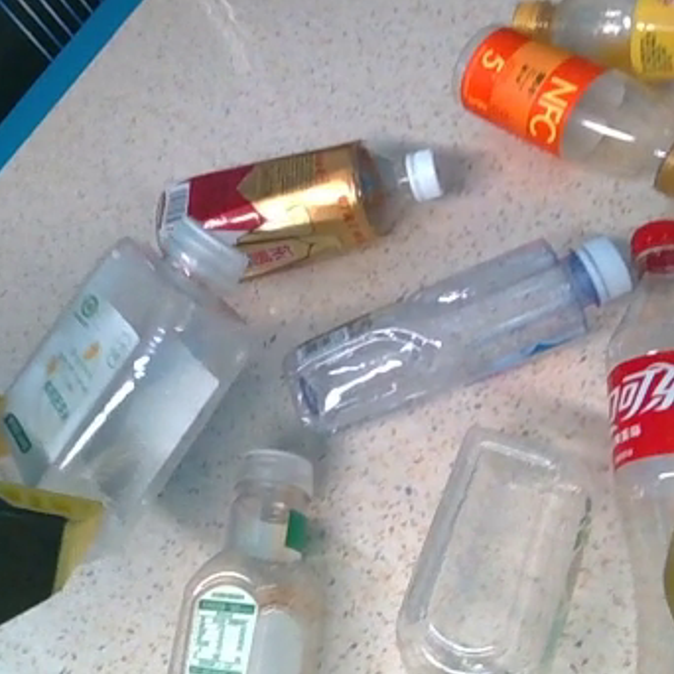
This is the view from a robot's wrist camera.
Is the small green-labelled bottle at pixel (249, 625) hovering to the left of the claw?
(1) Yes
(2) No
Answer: 1
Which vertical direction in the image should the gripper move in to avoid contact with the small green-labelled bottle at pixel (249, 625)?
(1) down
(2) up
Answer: 2
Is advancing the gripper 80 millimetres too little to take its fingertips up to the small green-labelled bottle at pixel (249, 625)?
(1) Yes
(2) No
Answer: 1
